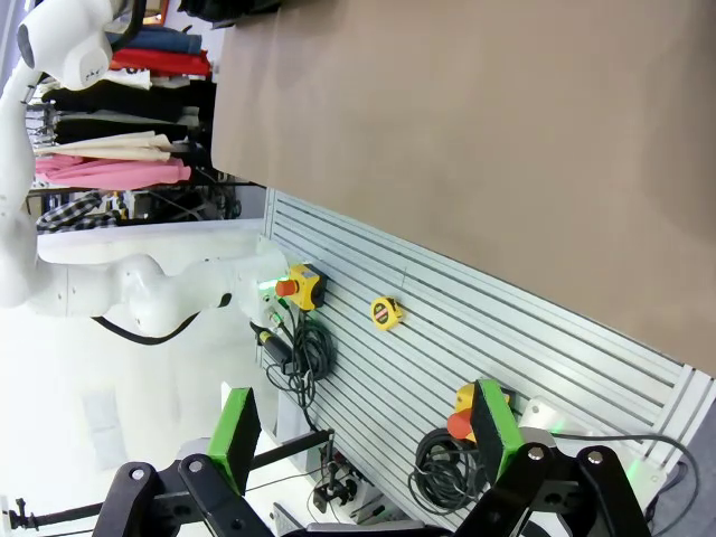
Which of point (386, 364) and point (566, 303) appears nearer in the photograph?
point (566, 303)

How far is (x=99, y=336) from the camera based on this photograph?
155.6 cm

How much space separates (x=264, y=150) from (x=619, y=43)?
65.3 cm

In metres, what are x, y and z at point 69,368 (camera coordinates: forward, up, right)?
(1.458, -0.414, -1.277)

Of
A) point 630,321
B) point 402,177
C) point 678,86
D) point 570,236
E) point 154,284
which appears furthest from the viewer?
point 154,284

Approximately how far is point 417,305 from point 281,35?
1.898ft

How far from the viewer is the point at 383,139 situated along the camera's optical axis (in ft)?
1.715

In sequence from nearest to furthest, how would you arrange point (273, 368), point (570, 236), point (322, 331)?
point (570, 236) → point (322, 331) → point (273, 368)

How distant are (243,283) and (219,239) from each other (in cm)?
127.2

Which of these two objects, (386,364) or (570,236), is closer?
(570,236)

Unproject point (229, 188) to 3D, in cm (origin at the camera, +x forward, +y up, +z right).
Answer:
(309.1, 69.8, -101.2)

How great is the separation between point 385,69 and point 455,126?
0.484ft

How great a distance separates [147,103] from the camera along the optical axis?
1.513 metres

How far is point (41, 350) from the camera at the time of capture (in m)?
1.359

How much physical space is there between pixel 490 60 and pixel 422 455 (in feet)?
2.081

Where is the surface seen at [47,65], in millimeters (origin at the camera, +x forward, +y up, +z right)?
(373, 281, -412)

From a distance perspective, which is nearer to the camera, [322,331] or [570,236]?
[570,236]

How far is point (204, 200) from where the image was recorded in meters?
3.552

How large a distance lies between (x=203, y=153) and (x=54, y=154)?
0.775 m

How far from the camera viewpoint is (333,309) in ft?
2.932

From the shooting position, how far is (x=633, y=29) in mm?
257

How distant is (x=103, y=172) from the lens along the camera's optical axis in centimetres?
152.0

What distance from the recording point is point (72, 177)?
4.746 feet
